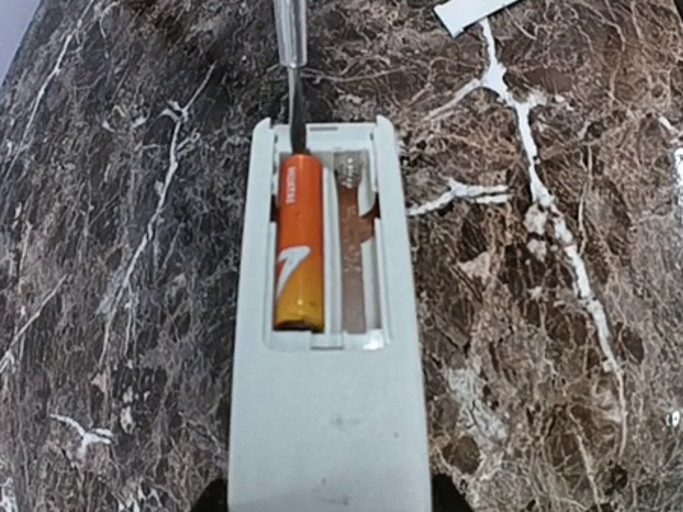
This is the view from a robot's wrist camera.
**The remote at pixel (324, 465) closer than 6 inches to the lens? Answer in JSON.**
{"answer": true}

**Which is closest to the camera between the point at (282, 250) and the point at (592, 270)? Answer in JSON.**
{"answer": "point at (282, 250)"}

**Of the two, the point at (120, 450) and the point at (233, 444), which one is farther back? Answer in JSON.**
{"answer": "point at (120, 450)"}

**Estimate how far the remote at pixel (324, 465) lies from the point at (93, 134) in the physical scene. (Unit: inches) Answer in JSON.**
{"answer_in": 15.9}

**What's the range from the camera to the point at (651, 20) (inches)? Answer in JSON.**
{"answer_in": 9.0}

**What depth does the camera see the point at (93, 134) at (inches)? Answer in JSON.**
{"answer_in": 15.8}

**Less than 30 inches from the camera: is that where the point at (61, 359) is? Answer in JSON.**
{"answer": true}

